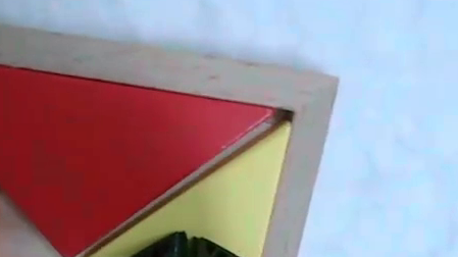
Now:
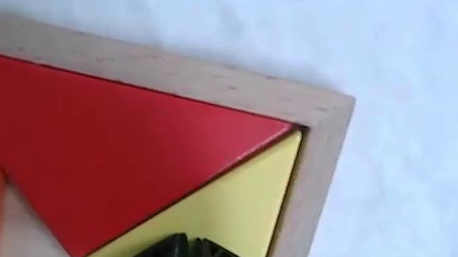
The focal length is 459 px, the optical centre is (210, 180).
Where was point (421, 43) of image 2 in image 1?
[403, 20]
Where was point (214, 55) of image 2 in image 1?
[193, 46]
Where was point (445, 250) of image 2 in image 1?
[442, 229]
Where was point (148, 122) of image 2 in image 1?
[130, 119]
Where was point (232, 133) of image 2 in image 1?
[215, 123]
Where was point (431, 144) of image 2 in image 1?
[421, 122]
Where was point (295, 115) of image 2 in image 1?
[278, 100]
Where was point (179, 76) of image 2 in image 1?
[157, 70]
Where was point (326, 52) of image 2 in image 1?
[307, 36]
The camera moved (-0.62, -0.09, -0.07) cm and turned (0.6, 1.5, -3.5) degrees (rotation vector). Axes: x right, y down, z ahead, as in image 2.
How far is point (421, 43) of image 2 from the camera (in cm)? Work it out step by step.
Same point in image 1: (403, 20)
Lens distortion: small
Corrected for the turn = (403, 20) rotated by (-0.6, -1.5, 3.5) degrees = (397, 39)
Disparity in x = 397 - 421 = -24 px
Pixels from centre = 397 - 210 = 187 px
Depth = (focal length * move right - pixels from centre * move ahead) / disparity = (459 * (-0.62) - 187 * (-0.07)) / (-24) = (-284.58 - (-13.09)) / (-24) = -271.49 / (-24) = 11.3 cm
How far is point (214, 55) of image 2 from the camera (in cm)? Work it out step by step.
Same point in image 1: (193, 46)
Lens distortion: small
Corrected for the turn = (193, 46) rotated by (-0.6, -1.5, 3.5) degrees = (189, 50)
Disparity in x = 189 - 214 = -25 px
Pixels from centre = 189 - 210 = -21 px
Depth = (focal length * move right - pixels from centre * move ahead) / disparity = (459 * (-0.62) - (-21) * (-0.07)) / (-25) = (-284.58 - 1.47) / (-25) = -286.05 / (-25) = 11.4 cm
